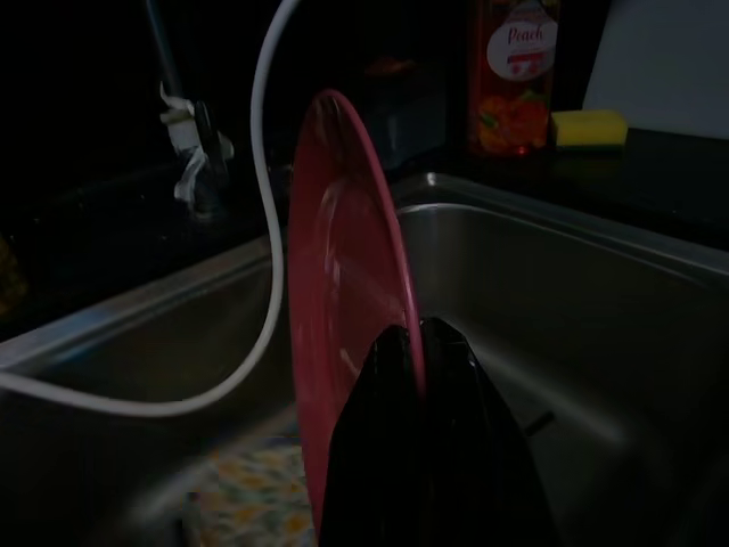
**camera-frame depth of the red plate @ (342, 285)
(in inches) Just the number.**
7.5

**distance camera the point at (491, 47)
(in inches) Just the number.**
19.1

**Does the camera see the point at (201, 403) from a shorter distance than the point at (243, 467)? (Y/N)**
Y

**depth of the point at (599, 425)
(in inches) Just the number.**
18.1

